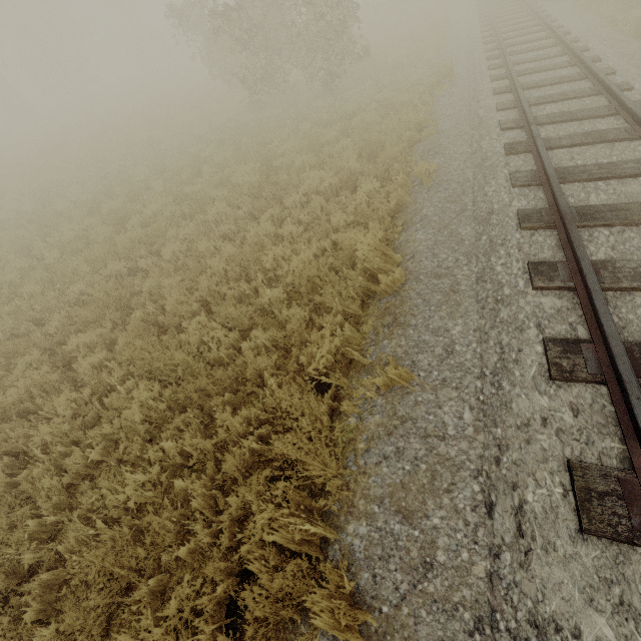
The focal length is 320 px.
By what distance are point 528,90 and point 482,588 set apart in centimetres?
1028

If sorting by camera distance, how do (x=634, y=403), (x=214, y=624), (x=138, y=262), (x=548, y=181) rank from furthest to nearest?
(x=138, y=262), (x=548, y=181), (x=214, y=624), (x=634, y=403)

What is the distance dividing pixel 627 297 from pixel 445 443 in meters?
2.52

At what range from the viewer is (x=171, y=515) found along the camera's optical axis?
3.37 metres

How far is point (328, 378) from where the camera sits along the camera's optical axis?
13.9 ft

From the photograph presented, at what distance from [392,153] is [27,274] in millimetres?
9866

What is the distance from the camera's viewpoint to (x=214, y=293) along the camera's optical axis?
6.27 metres

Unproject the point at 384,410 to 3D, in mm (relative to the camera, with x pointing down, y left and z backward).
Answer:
(946, -671, -3381)

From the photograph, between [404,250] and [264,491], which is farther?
[404,250]

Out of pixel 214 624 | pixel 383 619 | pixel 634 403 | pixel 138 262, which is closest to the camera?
pixel 383 619

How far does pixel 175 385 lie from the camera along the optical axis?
14.9ft

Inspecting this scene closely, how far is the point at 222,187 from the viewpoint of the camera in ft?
30.7

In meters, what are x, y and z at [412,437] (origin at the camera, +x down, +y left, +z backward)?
(1.11, -0.87, -3.05)

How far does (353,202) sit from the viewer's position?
6.59m

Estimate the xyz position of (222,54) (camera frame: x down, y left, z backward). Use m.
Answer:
(-14.27, 5.24, -17.20)

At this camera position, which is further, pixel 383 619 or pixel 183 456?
pixel 183 456

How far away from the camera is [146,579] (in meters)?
3.11

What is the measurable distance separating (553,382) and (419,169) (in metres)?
4.62

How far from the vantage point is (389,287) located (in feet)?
15.1

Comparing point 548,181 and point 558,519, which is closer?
point 558,519

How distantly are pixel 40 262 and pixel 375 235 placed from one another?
31.8 ft

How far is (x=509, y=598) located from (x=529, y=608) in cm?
11
